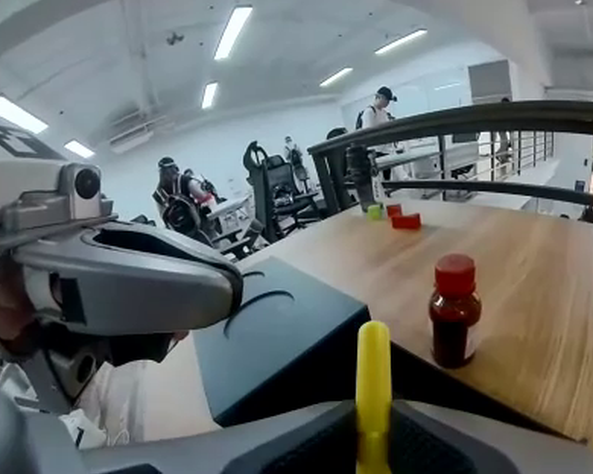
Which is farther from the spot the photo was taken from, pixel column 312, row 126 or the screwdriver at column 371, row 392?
pixel column 312, row 126
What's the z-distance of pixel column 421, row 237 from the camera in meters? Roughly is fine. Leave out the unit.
0.42
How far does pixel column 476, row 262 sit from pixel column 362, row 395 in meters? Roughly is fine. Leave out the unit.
0.31
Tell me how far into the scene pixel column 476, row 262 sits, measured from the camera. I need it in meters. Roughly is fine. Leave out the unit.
0.28
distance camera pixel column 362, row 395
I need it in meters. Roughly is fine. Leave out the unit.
0.09
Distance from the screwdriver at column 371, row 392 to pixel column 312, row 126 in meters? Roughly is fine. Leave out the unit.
7.35
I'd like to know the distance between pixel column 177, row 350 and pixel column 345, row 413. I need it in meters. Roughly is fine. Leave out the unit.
0.38
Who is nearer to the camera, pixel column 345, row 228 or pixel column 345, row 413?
pixel column 345, row 413
